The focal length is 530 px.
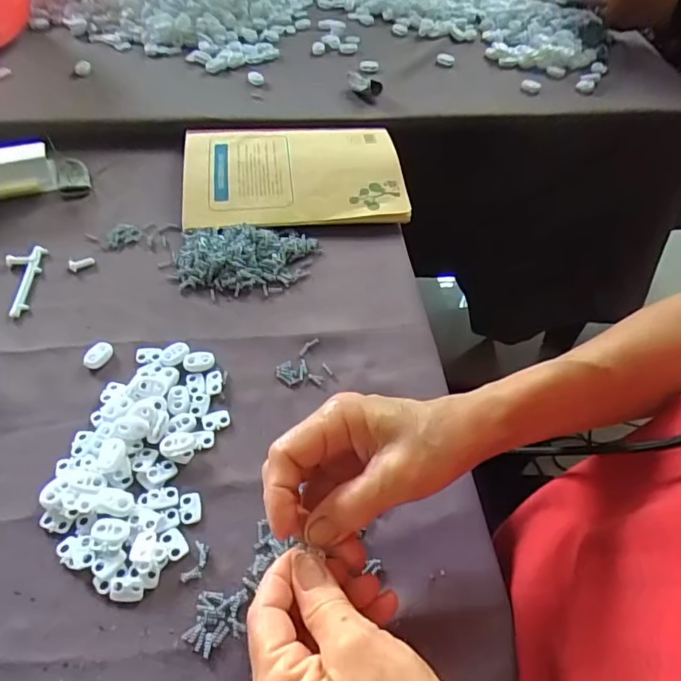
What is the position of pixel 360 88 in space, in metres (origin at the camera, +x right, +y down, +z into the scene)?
(0.023, -0.288, 0.610)

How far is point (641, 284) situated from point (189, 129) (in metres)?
0.662

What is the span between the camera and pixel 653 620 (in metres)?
0.238

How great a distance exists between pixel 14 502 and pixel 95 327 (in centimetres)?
14.0

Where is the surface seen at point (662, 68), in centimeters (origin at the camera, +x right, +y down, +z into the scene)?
(41.8, -35.3, 69.3)

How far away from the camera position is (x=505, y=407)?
288 mm

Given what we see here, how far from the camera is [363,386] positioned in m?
0.401

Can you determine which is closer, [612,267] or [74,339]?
[74,339]

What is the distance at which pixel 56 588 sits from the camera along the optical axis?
11.94 inches

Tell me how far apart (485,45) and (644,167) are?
0.260 meters

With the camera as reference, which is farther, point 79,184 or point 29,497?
point 79,184

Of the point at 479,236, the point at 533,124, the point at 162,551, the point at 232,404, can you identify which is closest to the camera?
the point at 162,551

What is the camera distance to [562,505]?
0.341 metres

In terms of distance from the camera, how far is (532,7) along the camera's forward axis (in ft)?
2.486

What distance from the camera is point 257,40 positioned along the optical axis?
0.681 metres

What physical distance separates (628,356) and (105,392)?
343mm

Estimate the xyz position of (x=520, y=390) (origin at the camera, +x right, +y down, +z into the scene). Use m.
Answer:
(0.099, 0.028, 0.294)

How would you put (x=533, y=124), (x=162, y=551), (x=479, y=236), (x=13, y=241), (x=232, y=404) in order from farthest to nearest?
(x=479, y=236)
(x=533, y=124)
(x=13, y=241)
(x=232, y=404)
(x=162, y=551)

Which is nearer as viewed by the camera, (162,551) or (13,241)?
(162,551)

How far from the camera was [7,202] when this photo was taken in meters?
0.499

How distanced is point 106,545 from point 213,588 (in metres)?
0.068

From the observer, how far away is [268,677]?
207 mm

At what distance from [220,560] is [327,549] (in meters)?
0.086
